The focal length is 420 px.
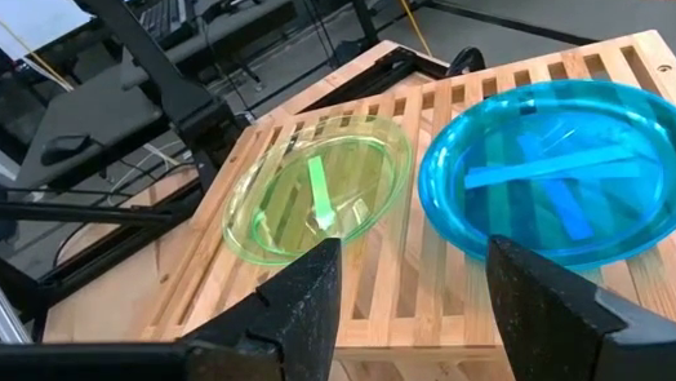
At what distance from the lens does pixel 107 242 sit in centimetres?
74.1

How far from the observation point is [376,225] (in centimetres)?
28.8

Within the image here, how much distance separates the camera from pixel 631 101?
24.0cm

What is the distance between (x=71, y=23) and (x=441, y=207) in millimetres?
3414

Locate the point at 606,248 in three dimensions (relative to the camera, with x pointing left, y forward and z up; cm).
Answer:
(-13.1, 19.3, -2.8)

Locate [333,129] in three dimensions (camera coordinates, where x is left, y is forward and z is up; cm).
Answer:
(0.3, 39.5, 5.7)

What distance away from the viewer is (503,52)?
238.7 cm

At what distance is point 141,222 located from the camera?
707 millimetres

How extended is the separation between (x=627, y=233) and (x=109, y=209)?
0.703 m

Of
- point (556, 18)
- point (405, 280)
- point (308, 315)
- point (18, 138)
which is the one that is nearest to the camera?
point (308, 315)

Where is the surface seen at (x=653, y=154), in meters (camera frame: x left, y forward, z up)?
(-0.176, 0.217, 0.020)

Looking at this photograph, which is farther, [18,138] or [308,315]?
[18,138]

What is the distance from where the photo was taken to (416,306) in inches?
9.08

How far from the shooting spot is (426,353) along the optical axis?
0.699 feet

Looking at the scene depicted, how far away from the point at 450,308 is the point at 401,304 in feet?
0.094

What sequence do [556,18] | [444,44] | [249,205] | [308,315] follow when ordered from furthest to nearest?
[444,44] > [556,18] > [249,205] > [308,315]

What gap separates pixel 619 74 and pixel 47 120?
1.472 meters

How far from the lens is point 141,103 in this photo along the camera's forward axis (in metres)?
1.070

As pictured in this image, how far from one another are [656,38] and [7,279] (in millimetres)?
856

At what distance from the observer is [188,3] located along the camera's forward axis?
1.190 meters

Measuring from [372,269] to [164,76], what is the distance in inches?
20.06

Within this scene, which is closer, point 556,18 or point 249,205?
point 249,205

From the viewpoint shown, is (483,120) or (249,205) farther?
(249,205)
